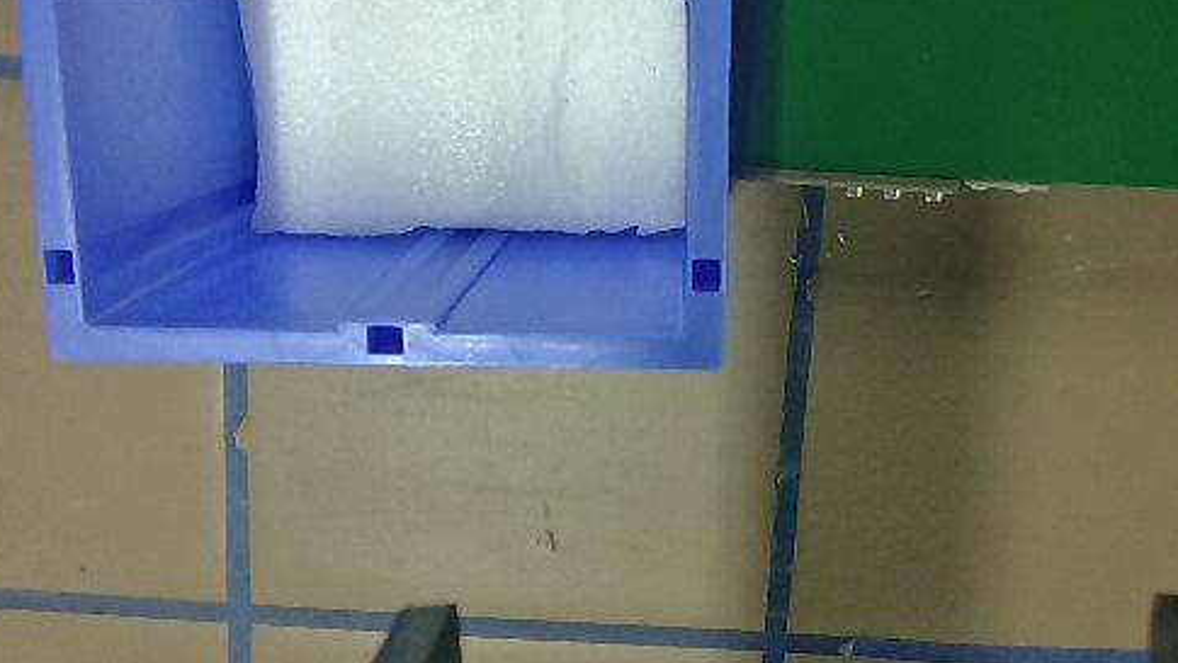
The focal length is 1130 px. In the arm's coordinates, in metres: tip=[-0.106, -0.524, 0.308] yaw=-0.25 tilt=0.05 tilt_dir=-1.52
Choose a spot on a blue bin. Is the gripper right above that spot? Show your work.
Blue bin: pixel (159, 273)
Going straight down, the gripper lands at: (732, 242)
Offset right in the image: about -0.193 m
Offset up in the image: about 0.012 m, ignoring height (the point only appears below the landing spot because of the viewpoint)
Image right, in the arm's axes = (cos(yaw), sin(yaw)) = (cos(-0.25), sin(-0.25)) = (0.969, -0.247)
Image up, in the arm's axes = (-sin(yaw), cos(yaw)) = (0.247, 0.969)
Move = offset right * image right + offset up * image up = -0.193 * (0.969, -0.247) + 0.012 * (0.247, 0.969) = (-0.184, 0.059) m
New position = tip + move = (-0.106, -0.524) + (-0.184, 0.059) = (-0.290, -0.465) m
Length of the move = sqrt((-0.184)^2 + 0.059^2) = 0.193 m
Lined up (within 0.02 m)? 0.193 >= 0.02, so no
